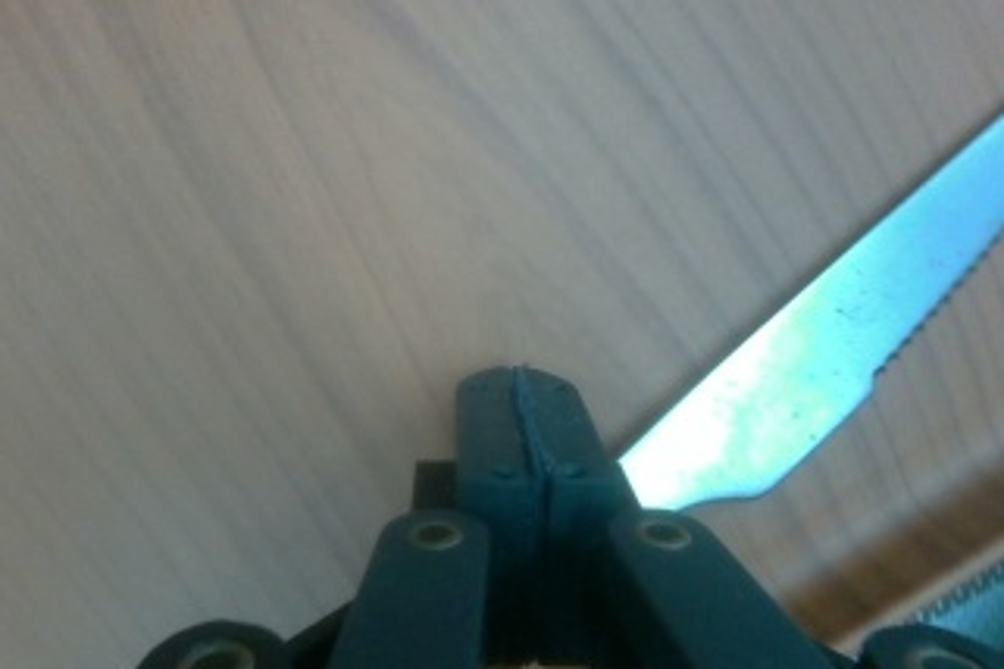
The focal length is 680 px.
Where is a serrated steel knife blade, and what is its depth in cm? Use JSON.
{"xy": [789, 382], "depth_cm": 10.9}
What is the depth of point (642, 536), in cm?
6.9
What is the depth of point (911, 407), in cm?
11.0
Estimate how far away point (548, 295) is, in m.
0.110
